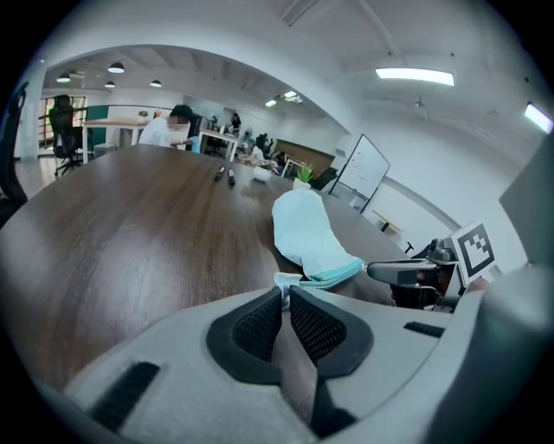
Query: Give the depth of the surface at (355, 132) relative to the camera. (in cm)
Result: 277cm
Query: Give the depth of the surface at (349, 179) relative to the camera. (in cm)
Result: 204cm
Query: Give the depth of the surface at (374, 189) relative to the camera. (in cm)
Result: 243cm
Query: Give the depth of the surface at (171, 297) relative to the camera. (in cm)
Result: 8cm
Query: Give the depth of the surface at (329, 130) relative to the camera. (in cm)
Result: 353cm
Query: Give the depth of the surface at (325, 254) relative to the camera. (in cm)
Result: 19cm
